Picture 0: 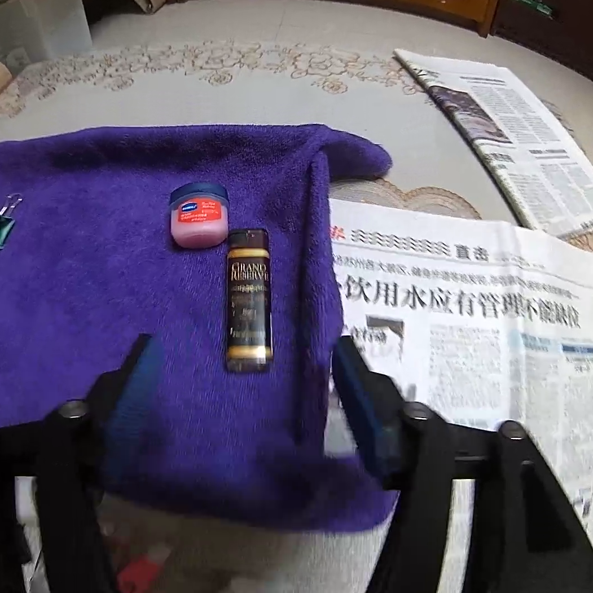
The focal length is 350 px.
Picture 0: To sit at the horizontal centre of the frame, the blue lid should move right.
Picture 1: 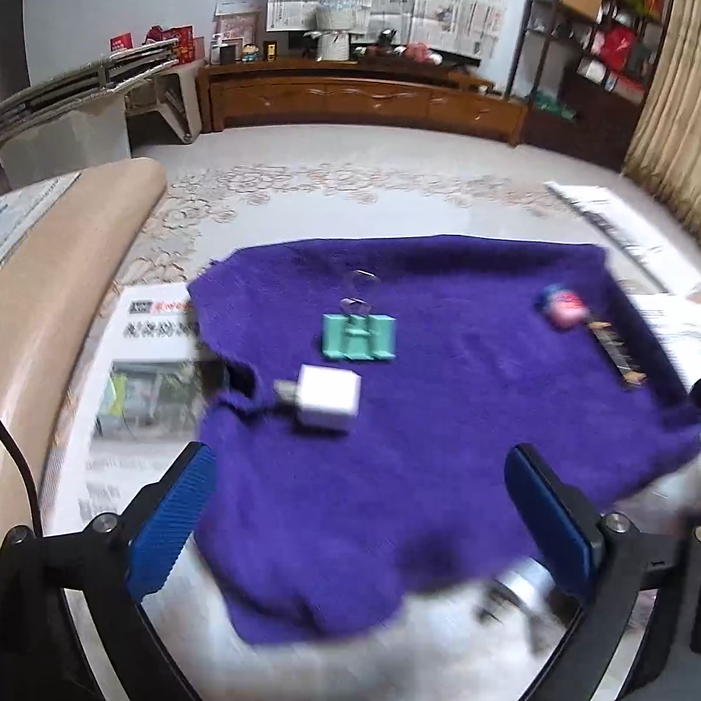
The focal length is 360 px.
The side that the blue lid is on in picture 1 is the right.
